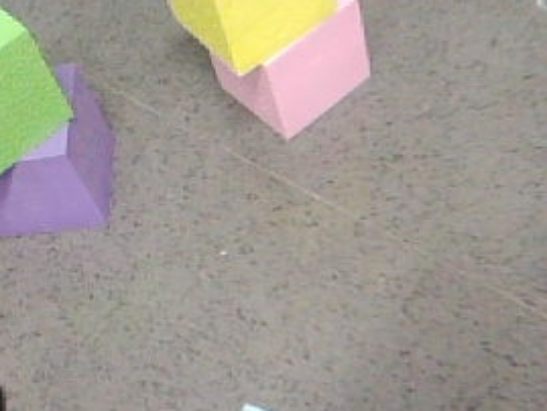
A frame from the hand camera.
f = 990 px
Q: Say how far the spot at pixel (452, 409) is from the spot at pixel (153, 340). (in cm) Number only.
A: 14.7
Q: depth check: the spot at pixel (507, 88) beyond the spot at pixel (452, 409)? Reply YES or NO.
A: YES.
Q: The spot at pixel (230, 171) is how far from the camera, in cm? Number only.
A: 53.3
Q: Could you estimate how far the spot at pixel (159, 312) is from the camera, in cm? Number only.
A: 49.1
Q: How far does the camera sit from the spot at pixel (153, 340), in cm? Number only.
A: 48.3
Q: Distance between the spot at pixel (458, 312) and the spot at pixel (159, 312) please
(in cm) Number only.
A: 14.5
